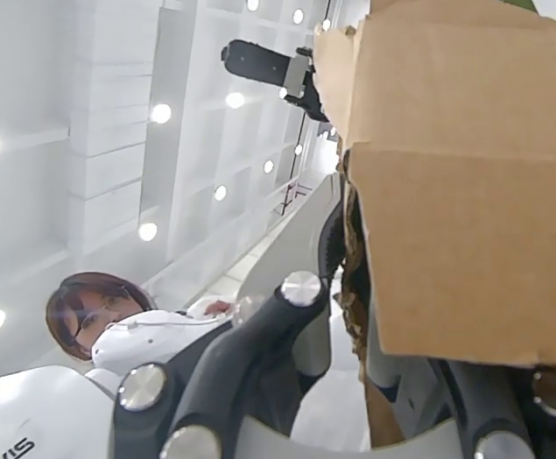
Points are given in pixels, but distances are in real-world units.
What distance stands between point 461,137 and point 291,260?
4.5 centimetres

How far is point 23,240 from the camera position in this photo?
14.667 ft

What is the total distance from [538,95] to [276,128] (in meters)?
6.737

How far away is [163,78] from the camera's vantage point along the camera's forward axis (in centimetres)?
473.1

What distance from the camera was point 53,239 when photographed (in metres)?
4.712

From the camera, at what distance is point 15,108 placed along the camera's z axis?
12.885 feet

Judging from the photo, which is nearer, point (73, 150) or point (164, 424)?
point (164, 424)

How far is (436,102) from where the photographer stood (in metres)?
0.084

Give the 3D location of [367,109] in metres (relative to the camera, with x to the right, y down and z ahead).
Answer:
(0.019, -0.026, 0.086)

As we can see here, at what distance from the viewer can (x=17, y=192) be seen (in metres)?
4.241

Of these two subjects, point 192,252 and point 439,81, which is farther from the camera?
point 192,252

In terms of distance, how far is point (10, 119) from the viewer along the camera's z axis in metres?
3.943

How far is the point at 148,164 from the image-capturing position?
5.067 metres

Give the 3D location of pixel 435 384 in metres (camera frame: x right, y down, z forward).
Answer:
(0.028, 0.028, 0.076)

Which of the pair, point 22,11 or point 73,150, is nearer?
point 22,11

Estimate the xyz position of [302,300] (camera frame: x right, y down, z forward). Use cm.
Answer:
(0.5, 1.3, 8.4)

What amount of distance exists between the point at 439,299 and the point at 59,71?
15.477 ft

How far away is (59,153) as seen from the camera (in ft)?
14.441

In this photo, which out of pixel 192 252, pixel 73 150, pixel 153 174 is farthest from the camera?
pixel 192 252

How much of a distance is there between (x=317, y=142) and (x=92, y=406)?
6.890 m

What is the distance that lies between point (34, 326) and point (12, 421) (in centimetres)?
494.7

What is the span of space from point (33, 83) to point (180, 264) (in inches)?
108.68

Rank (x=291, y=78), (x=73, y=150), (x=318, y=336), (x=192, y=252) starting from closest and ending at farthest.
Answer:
(x=318, y=336), (x=291, y=78), (x=73, y=150), (x=192, y=252)
